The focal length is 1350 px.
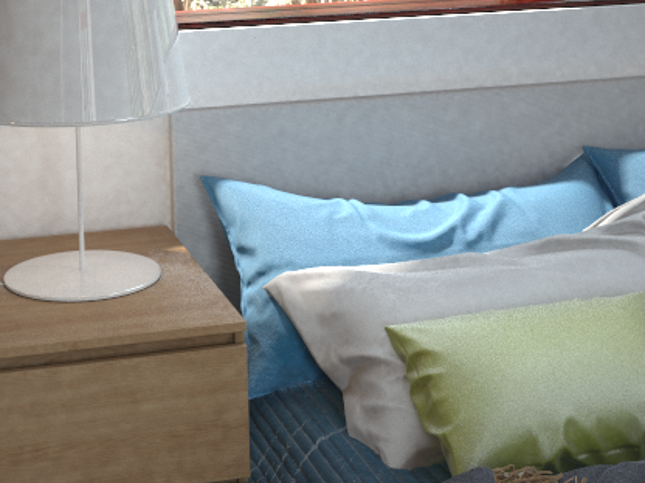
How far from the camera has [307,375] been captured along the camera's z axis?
256 cm

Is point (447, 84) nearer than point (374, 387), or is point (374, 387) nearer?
point (374, 387)

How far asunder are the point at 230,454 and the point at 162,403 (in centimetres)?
14

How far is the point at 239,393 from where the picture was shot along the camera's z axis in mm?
2269

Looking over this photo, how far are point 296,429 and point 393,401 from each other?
0.21 metres

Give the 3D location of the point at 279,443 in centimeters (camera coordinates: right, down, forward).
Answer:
(-8, 33, 245)

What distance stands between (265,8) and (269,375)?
2.71ft

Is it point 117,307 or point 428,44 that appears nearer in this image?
point 117,307

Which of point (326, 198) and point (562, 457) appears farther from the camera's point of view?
point (326, 198)

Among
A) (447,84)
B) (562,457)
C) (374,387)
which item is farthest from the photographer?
(447,84)

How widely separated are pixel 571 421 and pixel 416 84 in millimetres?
956

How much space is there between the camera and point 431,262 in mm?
2523

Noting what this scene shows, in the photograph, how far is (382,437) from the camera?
2.29 m

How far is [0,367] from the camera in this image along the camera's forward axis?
7.08 ft

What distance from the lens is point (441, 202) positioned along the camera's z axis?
283cm

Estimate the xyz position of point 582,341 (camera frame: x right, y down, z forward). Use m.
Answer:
(0.40, 0.15, 2.27)

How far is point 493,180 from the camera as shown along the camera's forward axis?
299cm

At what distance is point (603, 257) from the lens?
254 centimetres

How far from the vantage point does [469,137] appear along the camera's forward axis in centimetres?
295

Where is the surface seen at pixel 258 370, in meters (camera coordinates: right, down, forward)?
(-0.12, 0.22, 2.53)

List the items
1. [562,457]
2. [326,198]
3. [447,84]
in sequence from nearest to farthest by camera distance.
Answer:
1. [562,457]
2. [326,198]
3. [447,84]

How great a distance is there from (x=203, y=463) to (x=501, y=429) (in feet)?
1.55

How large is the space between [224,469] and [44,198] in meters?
0.73
